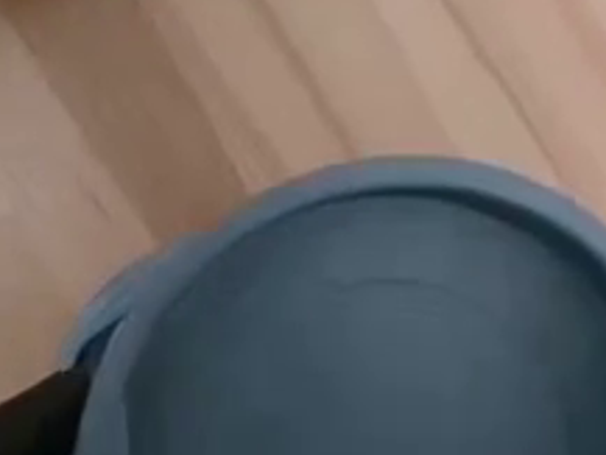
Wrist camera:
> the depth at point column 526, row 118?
Approx. 21.1 centimetres.
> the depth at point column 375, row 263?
Approx. 9.6 centimetres.
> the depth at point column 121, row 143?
Approx. 19.8 centimetres.
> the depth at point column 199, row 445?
Approx. 9.6 centimetres.
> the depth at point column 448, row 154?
Approx. 20.8 centimetres.
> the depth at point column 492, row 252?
Approx. 9.6 centimetres.
